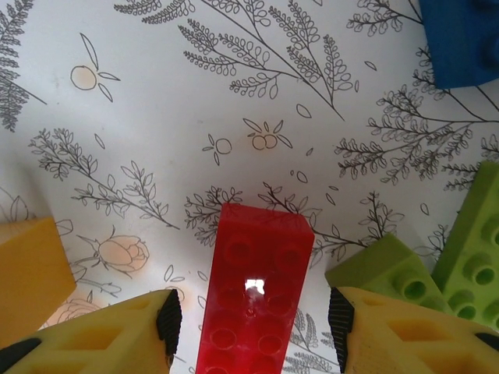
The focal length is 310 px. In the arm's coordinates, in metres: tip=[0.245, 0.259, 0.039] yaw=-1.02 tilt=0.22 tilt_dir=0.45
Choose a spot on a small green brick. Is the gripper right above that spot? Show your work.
Small green brick: at (387, 269)
Where the gripper would land: (254, 291)
Error right in the image ≈ 0.046 m
Error up in the image ≈ 0.004 m
Image right, in the arm's axes = (cos(yaw), sin(yaw)) = (cos(-1.02), sin(-1.02)) = (0.523, -0.852)
Image up, in the arm's axes = (-sin(yaw), cos(yaw)) = (0.852, 0.523)
Move = error right * image right + error up * image up = 0.046 * (0.523, -0.852) + 0.004 * (0.852, 0.523) = (0.027, -0.037) m
Goal = tip + move = (0.245, 0.259) + (0.027, -0.037) = (0.272, 0.222) m
Length of the move = sqrt(0.027^2 + (-0.037)^2) = 0.046 m
Lined up (within 0.02 m)? 0.046 >= 0.02, so no
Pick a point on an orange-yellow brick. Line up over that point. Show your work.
Orange-yellow brick: at (37, 280)
Where the gripper would land: (254, 291)
Error right in the image ≈ -0.074 m
Error up in the image ≈ 0.003 m
Image right, in the arm's axes = (cos(yaw), sin(yaw)) = (cos(-1.02), sin(-1.02)) = (0.523, -0.852)
Image up, in the arm's axes = (-sin(yaw), cos(yaw)) = (0.852, 0.523)
Move = error right * image right + error up * image up = -0.074 * (0.523, -0.852) + 0.003 * (0.852, 0.523) = (-0.036, 0.065) m
Goal = tip + move = (0.245, 0.259) + (-0.036, 0.065) = (0.209, 0.324) m
Length of the move = sqrt((-0.036)^2 + 0.065^2) = 0.074 m
Lined up before the move (within 0.02 m)? 0.074 >= 0.02, so no
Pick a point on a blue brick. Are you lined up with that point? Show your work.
Blue brick: at (461, 27)
Where the gripper would land: (254, 291)
Error right in the image ≈ 0.061 m
Error up in the image ≈ 0.080 m
Image right, in the arm's axes = (cos(yaw), sin(yaw)) = (cos(-1.02), sin(-1.02)) = (0.523, -0.852)
Image up, in the arm's axes = (-sin(yaw), cos(yaw)) = (0.852, 0.523)
Move = error right * image right + error up * image up = 0.061 * (0.523, -0.852) + 0.080 * (0.852, 0.523) = (0.100, -0.010) m
Goal = tip + move = (0.245, 0.259) + (0.100, -0.010) = (0.345, 0.249) m
Length of the move = sqrt(0.100^2 + (-0.010)^2) = 0.100 m
Lined up (within 0.02 m)? 0.100 >= 0.02, so no
